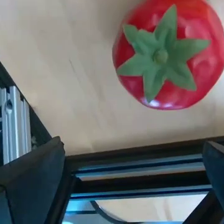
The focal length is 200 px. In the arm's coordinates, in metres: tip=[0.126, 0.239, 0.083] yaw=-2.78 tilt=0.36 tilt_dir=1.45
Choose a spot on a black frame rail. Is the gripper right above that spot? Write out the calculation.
Black frame rail: pixel (167, 155)
Going straight down, the gripper lands at: (147, 73)
Error right in the image: about 0.029 m
Error up in the image: about -0.085 m
Image right, in the arm's axes = (cos(yaw), sin(yaw)) = (cos(-2.78), sin(-2.78)) = (-0.935, -0.354)
Image up, in the arm's axes = (-sin(yaw), cos(yaw)) = (0.354, -0.935)
Move = error right * image right + error up * image up = 0.029 * (-0.935, -0.354) + (-0.085) * (0.354, -0.935) = (-0.057, 0.069) m
Target = tip + move = (0.126, 0.239) + (-0.057, 0.069) = (0.069, 0.308) m
Length of the move = sqrt((-0.057)^2 + 0.069^2) = 0.089 m
Lined up (within 0.02 m)? 0.089 >= 0.02, so no
